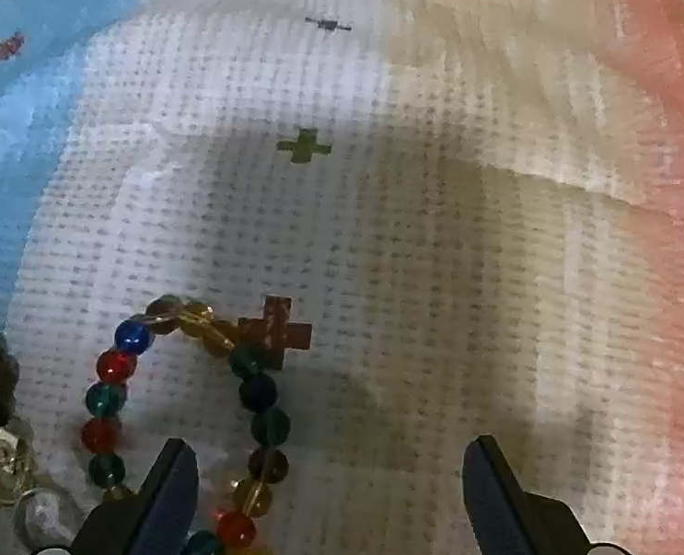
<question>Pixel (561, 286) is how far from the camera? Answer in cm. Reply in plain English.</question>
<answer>It's about 14.9 centimeters away.</answer>
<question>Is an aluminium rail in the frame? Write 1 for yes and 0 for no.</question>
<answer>0</answer>
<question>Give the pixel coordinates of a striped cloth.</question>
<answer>(524, 85)</answer>
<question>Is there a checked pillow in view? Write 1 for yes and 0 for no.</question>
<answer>0</answer>
